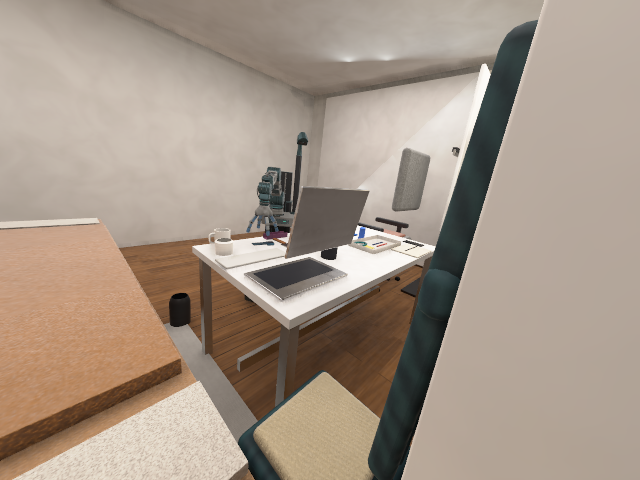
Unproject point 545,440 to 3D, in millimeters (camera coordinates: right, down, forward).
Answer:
(103, 92, 107)

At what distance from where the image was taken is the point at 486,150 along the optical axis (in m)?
0.20

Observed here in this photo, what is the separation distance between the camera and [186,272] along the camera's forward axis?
260.8 centimetres

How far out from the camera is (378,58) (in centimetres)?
296.5

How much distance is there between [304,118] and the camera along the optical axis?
15.255ft

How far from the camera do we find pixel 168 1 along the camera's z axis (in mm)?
2331

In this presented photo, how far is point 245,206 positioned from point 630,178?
174.45 inches

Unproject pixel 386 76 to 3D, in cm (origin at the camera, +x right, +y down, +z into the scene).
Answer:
(98.3, -241.7, 344.8)

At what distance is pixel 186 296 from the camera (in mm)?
1817

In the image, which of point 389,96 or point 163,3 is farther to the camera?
point 389,96

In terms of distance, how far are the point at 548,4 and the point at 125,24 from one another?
13.343 feet

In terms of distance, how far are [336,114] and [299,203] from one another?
411.7 centimetres

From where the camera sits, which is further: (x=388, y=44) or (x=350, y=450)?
(x=388, y=44)

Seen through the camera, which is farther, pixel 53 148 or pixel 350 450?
pixel 53 148

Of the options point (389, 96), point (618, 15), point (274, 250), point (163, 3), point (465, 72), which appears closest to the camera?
point (618, 15)

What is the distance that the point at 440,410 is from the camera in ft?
0.46

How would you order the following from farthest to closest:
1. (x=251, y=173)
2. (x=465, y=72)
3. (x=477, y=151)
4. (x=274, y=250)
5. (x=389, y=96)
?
(x=251, y=173)
(x=389, y=96)
(x=465, y=72)
(x=274, y=250)
(x=477, y=151)

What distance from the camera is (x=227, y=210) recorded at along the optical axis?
13.122ft

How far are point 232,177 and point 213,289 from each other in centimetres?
225.0

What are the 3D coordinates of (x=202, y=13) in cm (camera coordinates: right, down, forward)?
(-123.9, -238.9, 246.0)

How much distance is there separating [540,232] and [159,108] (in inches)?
156.42

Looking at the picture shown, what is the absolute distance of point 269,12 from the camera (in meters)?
2.32

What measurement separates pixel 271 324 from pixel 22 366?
1433 mm
